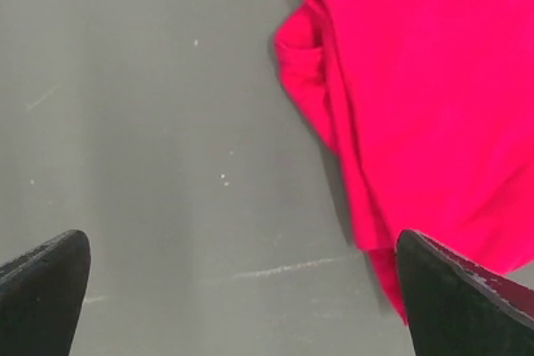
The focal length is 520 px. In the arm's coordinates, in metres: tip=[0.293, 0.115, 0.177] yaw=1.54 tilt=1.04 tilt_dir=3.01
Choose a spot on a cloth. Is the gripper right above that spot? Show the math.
Cloth: at (470, 86)
Where the gripper would land: (197, 246)
Error right in the image ≈ 0.167 m
Error up in the image ≈ 0.101 m
Image right, in the arm's axes = (cos(yaw), sin(yaw)) = (cos(1.54), sin(1.54)) = (0.031, 1.000)
Image up, in the arm's axes = (-sin(yaw), cos(yaw)) = (-1.000, 0.031)
Move = error right × image right + error up × image up = 0.167 × (0.031, 1.000) + 0.101 × (-1.000, 0.031) = (-0.096, 0.170) m
Target = tip + move = (0.293, 0.115) + (-0.096, 0.170) = (0.197, 0.285) m
Length of the move = √((-0.096)² + 0.170²) = 0.195 m
Lined up (within 0.02 m)? 0.195 ≥ 0.02, so no
